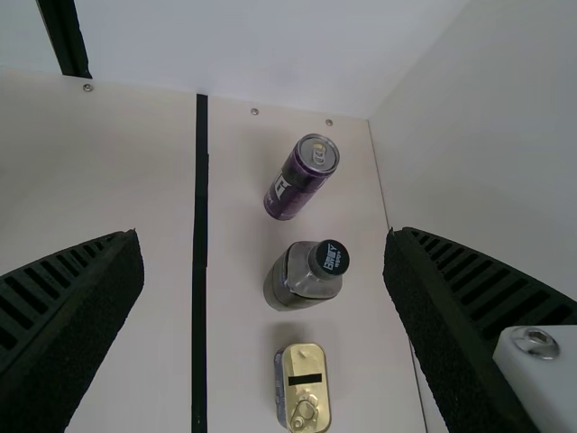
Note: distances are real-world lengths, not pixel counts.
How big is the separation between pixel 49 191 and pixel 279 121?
0.363 m

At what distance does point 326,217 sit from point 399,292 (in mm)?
478

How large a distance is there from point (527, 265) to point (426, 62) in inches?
13.14

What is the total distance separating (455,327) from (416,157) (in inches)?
20.68

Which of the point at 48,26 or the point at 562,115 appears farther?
the point at 48,26

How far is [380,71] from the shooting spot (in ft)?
1.892

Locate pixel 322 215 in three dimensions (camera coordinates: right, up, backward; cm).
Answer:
(5.3, 0.1, -57.2)

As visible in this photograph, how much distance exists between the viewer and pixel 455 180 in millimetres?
477

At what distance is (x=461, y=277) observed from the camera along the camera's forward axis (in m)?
0.080

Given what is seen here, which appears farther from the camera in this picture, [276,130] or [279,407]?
[276,130]

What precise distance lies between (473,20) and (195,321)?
0.531 m

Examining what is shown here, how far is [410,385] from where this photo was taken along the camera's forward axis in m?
0.510

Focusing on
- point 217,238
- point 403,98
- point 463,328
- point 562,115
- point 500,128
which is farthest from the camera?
point 403,98

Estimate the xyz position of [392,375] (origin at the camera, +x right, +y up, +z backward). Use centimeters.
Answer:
(14.9, -23.0, -50.8)

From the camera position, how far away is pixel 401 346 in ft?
1.737

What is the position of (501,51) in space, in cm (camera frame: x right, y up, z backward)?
(25.3, 19.5, -41.7)

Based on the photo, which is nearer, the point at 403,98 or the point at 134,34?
the point at 134,34

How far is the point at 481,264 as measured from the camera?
0.081 meters

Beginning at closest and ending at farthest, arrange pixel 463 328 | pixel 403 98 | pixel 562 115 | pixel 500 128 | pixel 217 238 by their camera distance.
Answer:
pixel 463 328
pixel 562 115
pixel 500 128
pixel 217 238
pixel 403 98

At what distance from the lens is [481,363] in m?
0.060

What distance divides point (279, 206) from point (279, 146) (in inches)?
5.41

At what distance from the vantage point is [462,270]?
8.3 cm

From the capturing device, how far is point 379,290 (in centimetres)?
55.3
